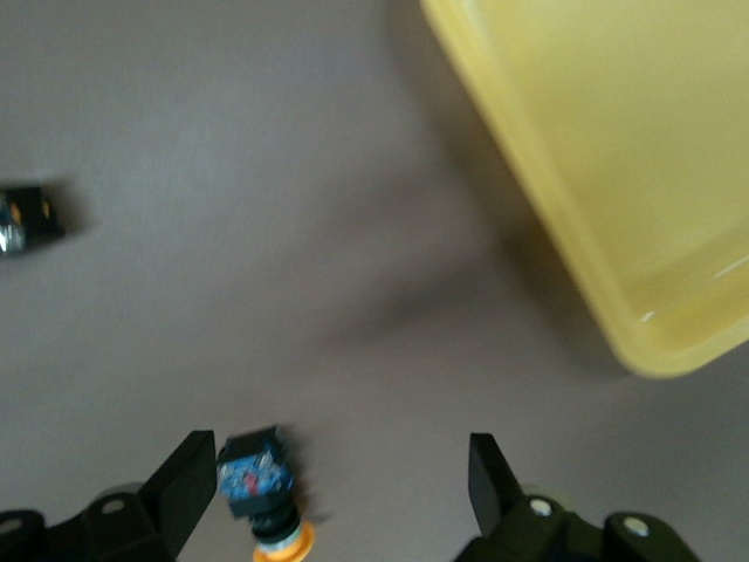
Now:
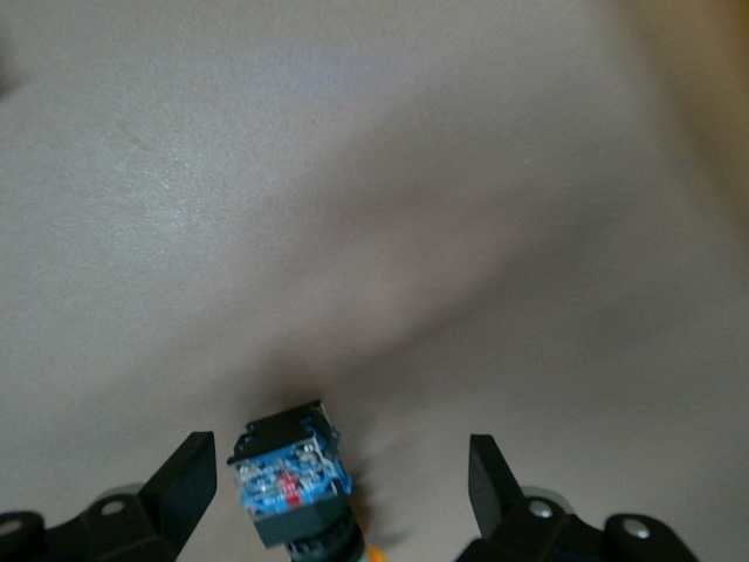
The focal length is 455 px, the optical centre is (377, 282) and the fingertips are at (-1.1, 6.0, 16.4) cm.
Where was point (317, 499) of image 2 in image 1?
[268, 492]
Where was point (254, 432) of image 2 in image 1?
[231, 445]
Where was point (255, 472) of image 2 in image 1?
[231, 471]
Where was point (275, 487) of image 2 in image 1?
[242, 482]
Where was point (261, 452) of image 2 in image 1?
[235, 458]
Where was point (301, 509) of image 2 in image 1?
[257, 497]
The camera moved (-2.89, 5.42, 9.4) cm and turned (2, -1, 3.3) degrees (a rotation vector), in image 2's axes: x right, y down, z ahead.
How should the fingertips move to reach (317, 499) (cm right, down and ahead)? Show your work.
In image 1: (268, 492)
Lens distortion: small
With the camera's turn undone = (268, 492) rotated by (-2, 1, -3.3) degrees = (287, 517)
Shift in x = 287 - 317 = -30 px
Pixels from centre = 287 - 377 = -90 px
Depth = (focal length · move right - pixels from centre · move ahead) / shift = (455 · (-2.89) - (-90) · 9.4) / (-30) = (-1314.95 - (-846)) / (-30) = -468.95 / (-30) = 15.6 cm
Right of the camera = (x - centre x) · depth / focal length = (317 - 377) · 15.6 / 455 = -2.1 cm
Down from the camera = (y - centre y) · depth / focal length = (499 - 282) · 15.6 / 455 = 7.4 cm
Offset = (right, down, depth) - fingertips = (-2.1, 7.4, 15.6) - (-1.1, 6.0, 16.4) = (-1.0, 1.4, -0.8) cm
If I closed now, would that point be between the fingertips? maybe
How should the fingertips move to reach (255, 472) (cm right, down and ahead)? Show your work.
In image 1: (231, 471)
Lens distortion: small, but there's too little parallax to triangulate reliably
Depth by eye ≈ 15.5 cm
Right of the camera = (x - centre x) · depth / focal length = (255 - 377) · 15.5 / 455 = -4.2 cm
Down from the camera = (y - centre y) · depth / focal length = (472 - 282) · 15.5 / 455 = 6.5 cm
Offset = (right, down, depth) - fingertips = (-4.2, 6.5, 15.5) - (-1.1, 6.0, 16.4) = (-3.1, 0.5, -0.9) cm
If I closed now, would that point be between the fingertips? maybe
